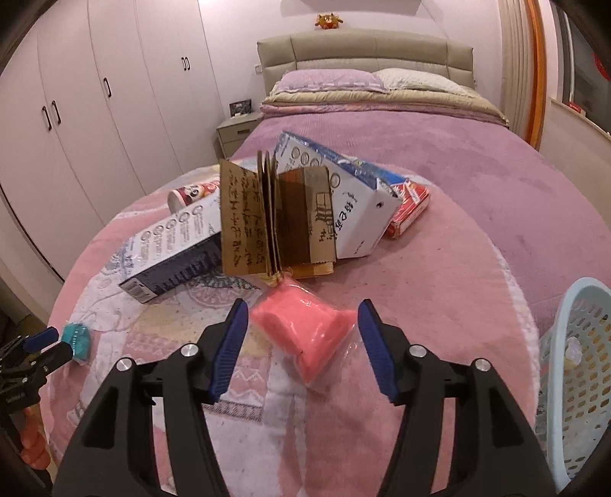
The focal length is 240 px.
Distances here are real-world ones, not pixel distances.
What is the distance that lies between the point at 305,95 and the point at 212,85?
117.9cm

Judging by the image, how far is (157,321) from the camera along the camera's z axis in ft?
0.554

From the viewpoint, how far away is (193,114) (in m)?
1.515

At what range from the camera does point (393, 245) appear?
185 mm

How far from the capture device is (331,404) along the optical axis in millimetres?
114

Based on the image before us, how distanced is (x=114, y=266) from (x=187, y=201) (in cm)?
14.7

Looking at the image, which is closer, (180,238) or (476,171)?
(180,238)

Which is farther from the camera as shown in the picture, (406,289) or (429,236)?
(429,236)

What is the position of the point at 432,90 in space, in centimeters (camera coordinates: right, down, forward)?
(84.0, -104.4, 112.8)

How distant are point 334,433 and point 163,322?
0.517 ft

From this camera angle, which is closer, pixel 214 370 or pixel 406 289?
pixel 214 370

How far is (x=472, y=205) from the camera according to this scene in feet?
1.618

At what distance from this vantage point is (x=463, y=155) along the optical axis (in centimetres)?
70.7

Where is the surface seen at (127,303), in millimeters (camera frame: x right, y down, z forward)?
(-182, 57, 186)

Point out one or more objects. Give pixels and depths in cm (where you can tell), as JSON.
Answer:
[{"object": "pale blue basket", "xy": [581, 367]}, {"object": "pink packet", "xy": [306, 329], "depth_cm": 12.8}]

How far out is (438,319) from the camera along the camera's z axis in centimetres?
13.7

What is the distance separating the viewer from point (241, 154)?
0.911m

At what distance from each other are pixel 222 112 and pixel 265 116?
1.041m
